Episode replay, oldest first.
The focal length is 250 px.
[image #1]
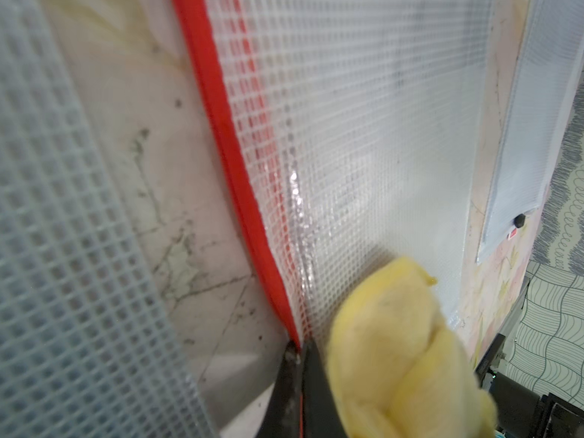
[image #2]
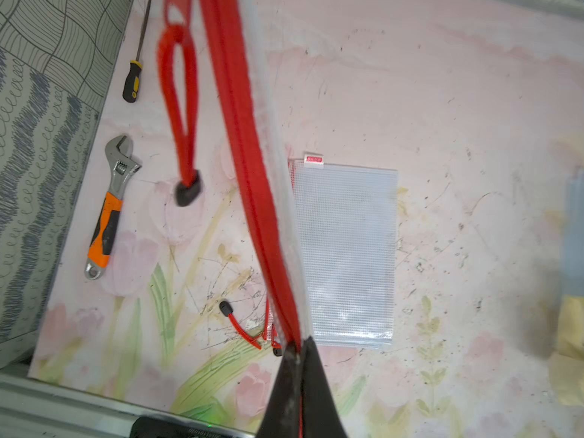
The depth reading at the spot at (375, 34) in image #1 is 0.08 metres.
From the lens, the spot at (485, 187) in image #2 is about 0.39 metres away.
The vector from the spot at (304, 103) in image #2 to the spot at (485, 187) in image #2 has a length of 0.31 metres.
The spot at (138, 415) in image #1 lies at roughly 0.06 metres from the camera.
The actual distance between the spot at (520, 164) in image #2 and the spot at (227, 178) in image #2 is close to 0.47 metres.
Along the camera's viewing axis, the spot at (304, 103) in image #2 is 0.41 metres out.
